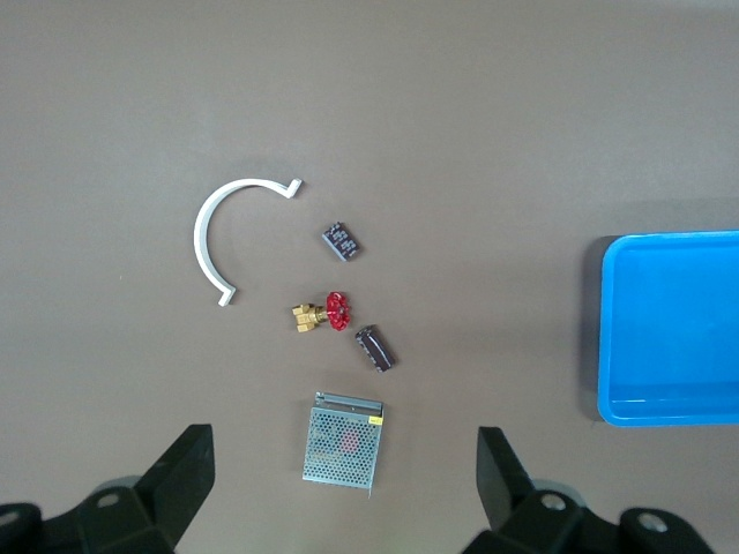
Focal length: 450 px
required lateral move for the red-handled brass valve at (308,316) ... left
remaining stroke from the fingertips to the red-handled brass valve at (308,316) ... 43.9 centimeters
